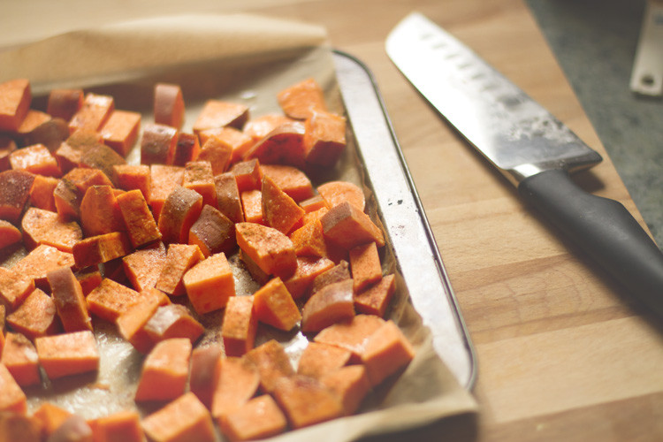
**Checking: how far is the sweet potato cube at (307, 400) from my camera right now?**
~341 millimetres

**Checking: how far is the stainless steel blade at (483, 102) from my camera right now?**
~453 millimetres

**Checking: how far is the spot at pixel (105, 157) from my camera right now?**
~432 millimetres

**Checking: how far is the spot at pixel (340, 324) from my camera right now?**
~372 millimetres

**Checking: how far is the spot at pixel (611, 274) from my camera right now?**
~392 millimetres

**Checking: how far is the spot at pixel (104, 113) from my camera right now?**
~458 millimetres

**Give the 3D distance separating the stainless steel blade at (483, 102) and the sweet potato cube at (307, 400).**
~201 millimetres

